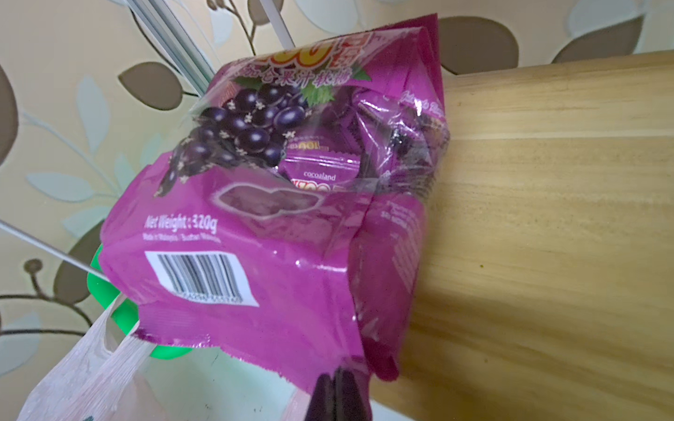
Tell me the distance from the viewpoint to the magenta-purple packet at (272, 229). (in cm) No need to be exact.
Approximately 10 cm.
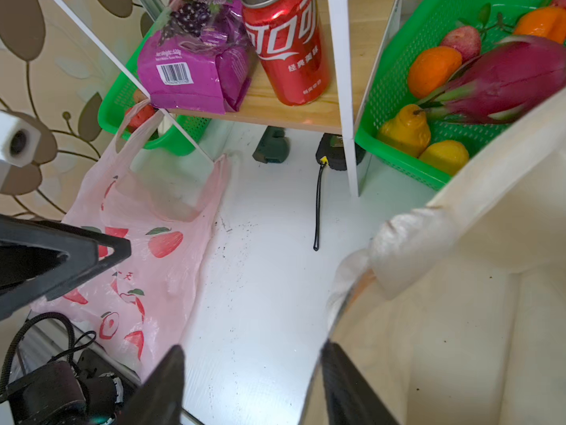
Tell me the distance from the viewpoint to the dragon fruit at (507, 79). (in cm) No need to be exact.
Approximately 34 cm.
